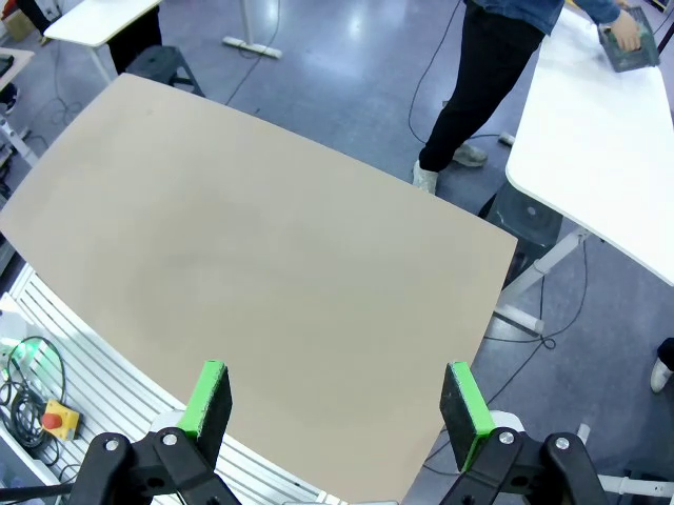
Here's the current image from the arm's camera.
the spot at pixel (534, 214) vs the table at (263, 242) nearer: The table at (263, 242).
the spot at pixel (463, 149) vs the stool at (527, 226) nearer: The stool at (527, 226).
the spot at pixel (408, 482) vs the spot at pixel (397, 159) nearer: The spot at pixel (408, 482).
